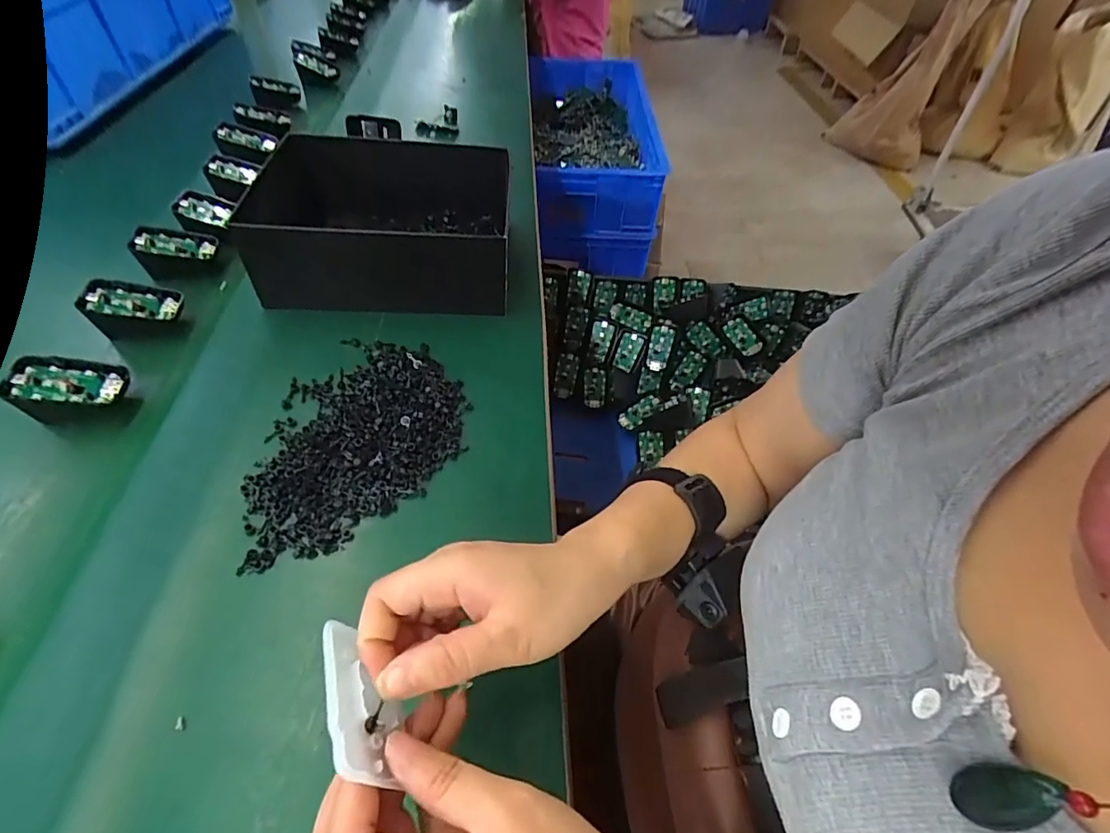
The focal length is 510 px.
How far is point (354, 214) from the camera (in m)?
0.471
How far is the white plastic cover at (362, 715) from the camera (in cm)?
21.4
